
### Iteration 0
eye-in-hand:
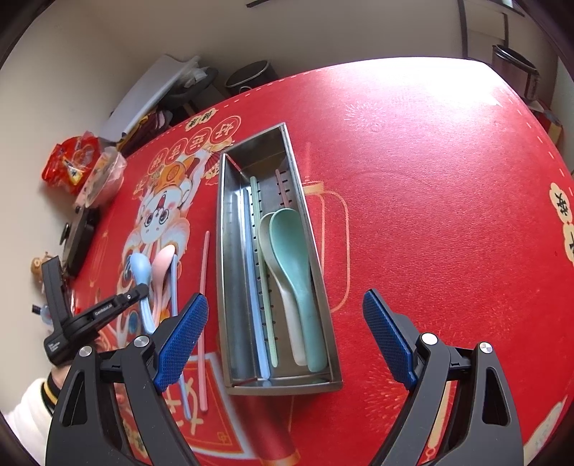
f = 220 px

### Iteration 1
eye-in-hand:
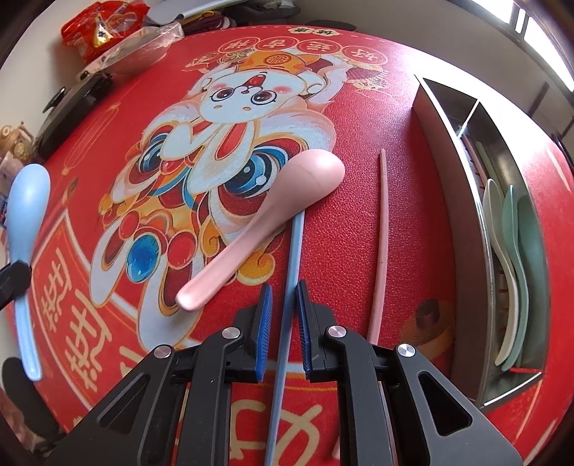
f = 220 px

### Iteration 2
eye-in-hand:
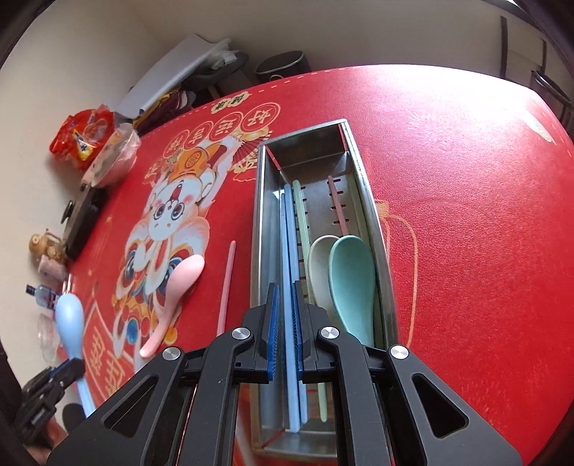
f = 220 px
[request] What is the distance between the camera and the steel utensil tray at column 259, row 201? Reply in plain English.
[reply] The depth of the steel utensil tray at column 259, row 201 is 19 cm.
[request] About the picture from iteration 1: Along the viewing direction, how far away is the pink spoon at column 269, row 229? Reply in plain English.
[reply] Along the camera's viewing axis, the pink spoon at column 269, row 229 is 14 cm out.
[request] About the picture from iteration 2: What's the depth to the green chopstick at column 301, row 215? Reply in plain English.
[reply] The z-distance from the camera to the green chopstick at column 301, row 215 is 21 cm.
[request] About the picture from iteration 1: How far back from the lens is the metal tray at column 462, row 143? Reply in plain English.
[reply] Relative to the camera, the metal tray at column 462, row 143 sits at a depth of 16 cm.
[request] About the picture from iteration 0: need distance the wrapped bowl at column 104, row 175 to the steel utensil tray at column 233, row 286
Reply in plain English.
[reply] The Euclidean distance from the wrapped bowl at column 104, row 175 to the steel utensil tray at column 233, row 286 measures 60 cm.
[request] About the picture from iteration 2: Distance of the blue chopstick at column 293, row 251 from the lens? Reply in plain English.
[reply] Relative to the camera, the blue chopstick at column 293, row 251 sits at a depth of 19 cm.
